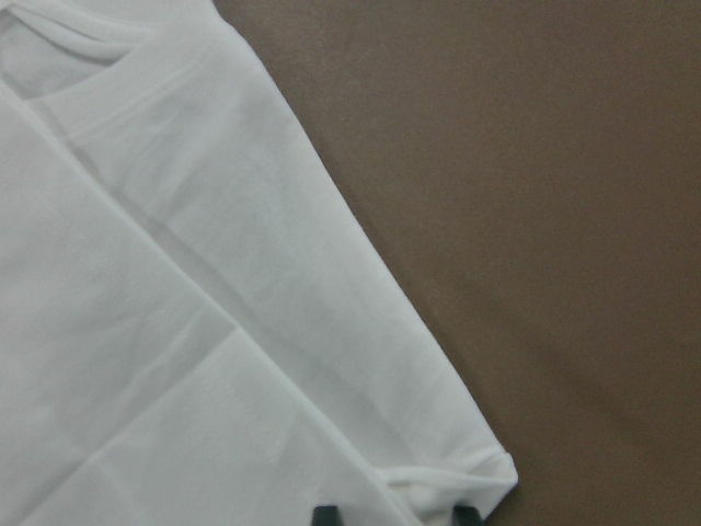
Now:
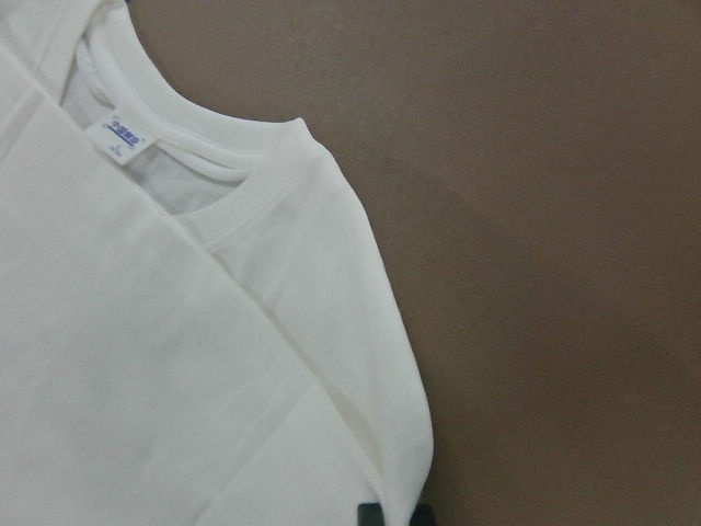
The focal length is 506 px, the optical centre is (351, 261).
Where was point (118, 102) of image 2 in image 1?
out of view
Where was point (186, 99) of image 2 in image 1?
out of view
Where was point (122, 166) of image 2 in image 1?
out of view
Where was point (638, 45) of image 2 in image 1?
out of view
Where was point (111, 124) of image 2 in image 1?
out of view
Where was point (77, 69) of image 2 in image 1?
out of view
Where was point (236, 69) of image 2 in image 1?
out of view
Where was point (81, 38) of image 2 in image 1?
out of view
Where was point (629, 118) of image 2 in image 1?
out of view
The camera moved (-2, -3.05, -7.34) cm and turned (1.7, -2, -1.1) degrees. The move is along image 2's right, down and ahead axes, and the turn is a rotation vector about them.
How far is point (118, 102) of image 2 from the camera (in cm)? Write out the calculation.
Match in image 1: out of view, so can't triangulate
Depth ≈ 28.8 cm
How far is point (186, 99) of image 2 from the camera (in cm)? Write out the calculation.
Match in image 1: out of view, so can't triangulate
Depth ≈ 28.6 cm
